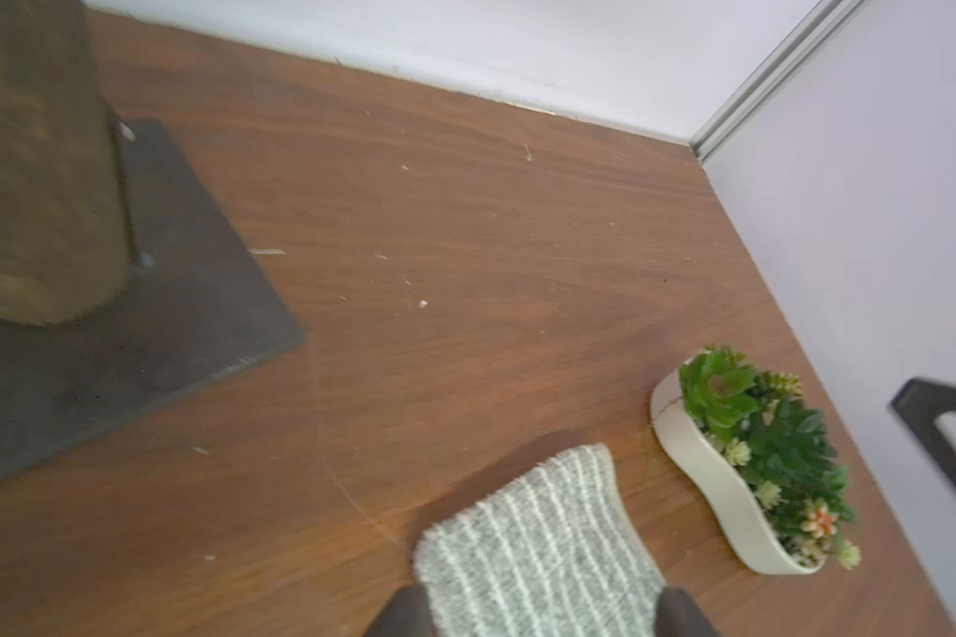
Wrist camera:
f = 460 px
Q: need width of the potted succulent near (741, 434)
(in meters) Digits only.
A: 0.094
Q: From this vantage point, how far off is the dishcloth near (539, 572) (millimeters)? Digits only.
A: 260
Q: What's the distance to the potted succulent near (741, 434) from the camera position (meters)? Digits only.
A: 0.321
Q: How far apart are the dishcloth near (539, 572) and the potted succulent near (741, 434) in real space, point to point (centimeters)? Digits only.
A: 16.4
